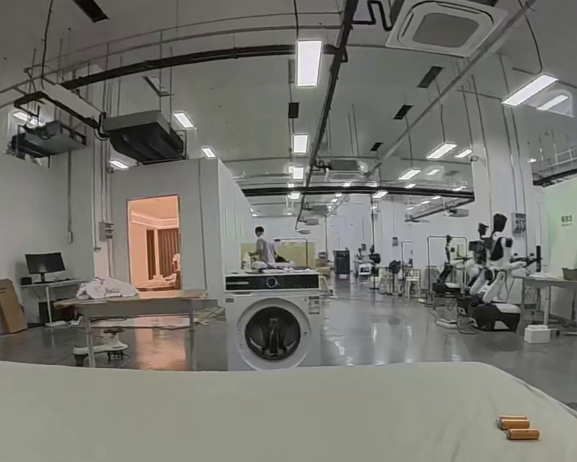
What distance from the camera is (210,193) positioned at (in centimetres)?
722.3

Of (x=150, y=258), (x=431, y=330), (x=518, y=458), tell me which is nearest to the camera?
(x=518, y=458)

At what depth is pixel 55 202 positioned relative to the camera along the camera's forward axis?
6.234 metres

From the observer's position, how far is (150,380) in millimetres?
969

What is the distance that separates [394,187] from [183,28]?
5.831 meters

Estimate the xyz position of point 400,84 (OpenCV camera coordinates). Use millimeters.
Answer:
(2792, -3688, 8478)

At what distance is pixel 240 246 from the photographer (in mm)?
8364

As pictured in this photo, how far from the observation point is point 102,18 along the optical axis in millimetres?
5202

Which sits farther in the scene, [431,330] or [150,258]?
[150,258]

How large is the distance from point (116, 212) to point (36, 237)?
1.867m

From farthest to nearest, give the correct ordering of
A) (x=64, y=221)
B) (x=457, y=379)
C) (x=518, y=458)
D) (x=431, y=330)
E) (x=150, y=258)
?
(x=150, y=258) > (x=64, y=221) > (x=431, y=330) > (x=457, y=379) > (x=518, y=458)

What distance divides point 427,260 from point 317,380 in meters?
8.022

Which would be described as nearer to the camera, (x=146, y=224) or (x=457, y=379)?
(x=457, y=379)

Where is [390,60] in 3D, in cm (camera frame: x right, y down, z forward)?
(228.3, -381.6, 745.5)

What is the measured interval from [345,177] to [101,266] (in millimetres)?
5994

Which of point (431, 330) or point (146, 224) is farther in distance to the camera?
point (146, 224)

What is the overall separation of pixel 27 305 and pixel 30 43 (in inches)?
194.55

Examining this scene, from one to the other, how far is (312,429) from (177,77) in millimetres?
8481

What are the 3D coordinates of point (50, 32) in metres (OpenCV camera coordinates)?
(-3.979, -3.888, 5.078)

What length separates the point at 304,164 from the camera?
935.1cm

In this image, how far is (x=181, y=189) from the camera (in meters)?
7.197

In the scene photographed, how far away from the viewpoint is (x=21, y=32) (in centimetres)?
477.8

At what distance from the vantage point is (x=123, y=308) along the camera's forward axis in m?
2.083
